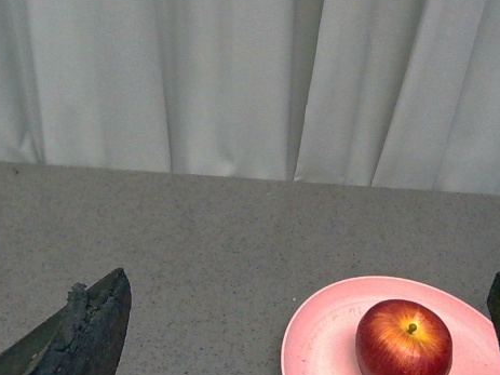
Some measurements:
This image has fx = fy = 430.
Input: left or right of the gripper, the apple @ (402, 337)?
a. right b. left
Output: a
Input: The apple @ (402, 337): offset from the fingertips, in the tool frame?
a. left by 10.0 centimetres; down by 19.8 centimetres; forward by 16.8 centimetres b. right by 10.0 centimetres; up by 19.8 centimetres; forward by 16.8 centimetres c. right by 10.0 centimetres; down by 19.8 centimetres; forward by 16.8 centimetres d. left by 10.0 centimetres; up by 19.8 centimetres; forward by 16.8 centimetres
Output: c
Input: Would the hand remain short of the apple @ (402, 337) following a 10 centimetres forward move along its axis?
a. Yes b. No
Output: a
